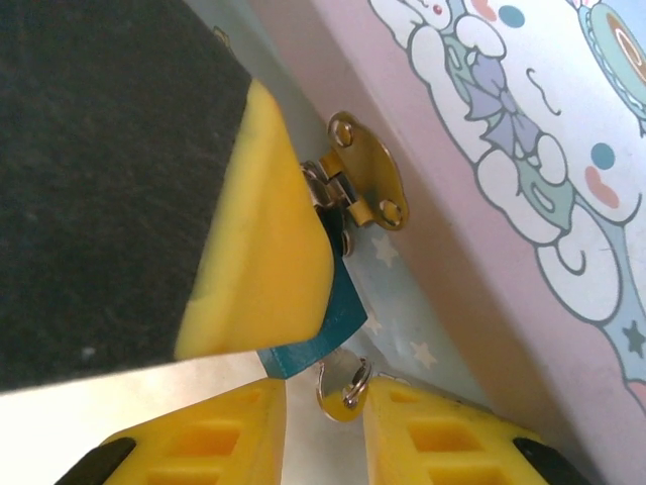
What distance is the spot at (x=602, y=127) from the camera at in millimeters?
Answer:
About 83 mm
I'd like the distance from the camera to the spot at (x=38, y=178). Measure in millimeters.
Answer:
About 31 mm
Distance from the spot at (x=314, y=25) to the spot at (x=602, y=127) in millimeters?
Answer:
About 64 mm
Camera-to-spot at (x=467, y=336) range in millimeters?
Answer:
About 72 mm
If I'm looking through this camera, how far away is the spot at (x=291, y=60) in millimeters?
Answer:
About 77 mm
